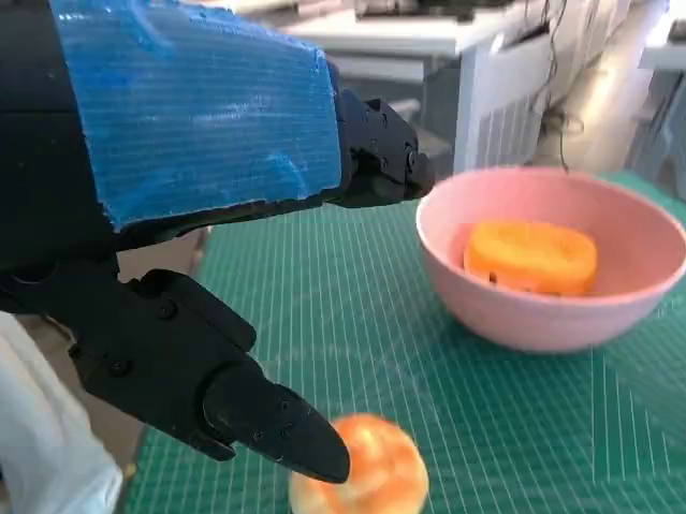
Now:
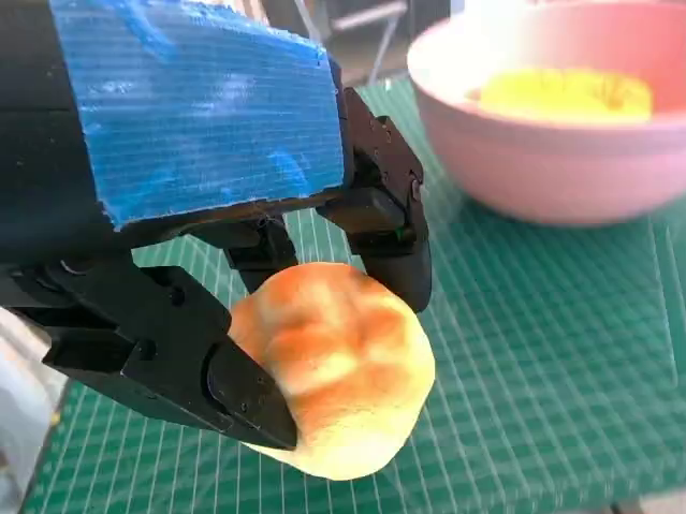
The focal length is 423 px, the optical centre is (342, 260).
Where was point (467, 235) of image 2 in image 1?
[452, 347]
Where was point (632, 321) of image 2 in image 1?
[567, 433]
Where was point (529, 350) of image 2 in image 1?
[491, 448]
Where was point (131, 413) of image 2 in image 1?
[190, 472]
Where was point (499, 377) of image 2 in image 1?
[467, 468]
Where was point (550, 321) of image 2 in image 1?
[508, 426]
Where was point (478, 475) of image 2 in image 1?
out of view
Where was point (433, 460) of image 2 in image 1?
out of view
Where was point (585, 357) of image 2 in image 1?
[531, 458]
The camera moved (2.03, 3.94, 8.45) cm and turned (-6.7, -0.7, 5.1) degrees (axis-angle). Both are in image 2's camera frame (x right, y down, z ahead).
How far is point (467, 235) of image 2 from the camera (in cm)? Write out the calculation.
Match in image 1: (452, 347)
Lens distortion: small
Corrected for the turn = (452, 347) rotated by (6.7, 0.7, -5.1) degrees = (461, 287)
Parallax in y = 287 - 235 = 52 px
Pixels from centre = 287 - 260 = 27 px
Depth = (focal length × move down - pixels from centre × move ahead) / parallax = (423 × 3.94 - 27 × 8.45) / 52 = (1666.62 - 228.15) / 52 = 1438.47 / 52 = 27.7 cm
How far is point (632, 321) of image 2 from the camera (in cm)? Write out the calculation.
Match in image 1: (567, 433)
Lens distortion: small
Corrected for the turn = (567, 433) rotated by (6.7, 0.7, -5.1) degrees = (577, 359)
Parallax in x = 577 - 632 = -55 px
Pixels from centre = 577 - 342 = 235 px
Depth = (focal length × move right - pixels from centre × move ahead) / parallax = (423 × 2.03 - 235 × 8.45) / (-55) = (858.69 - 1985.75) / (-55) = -1127.06 / (-55) = 20.5 cm
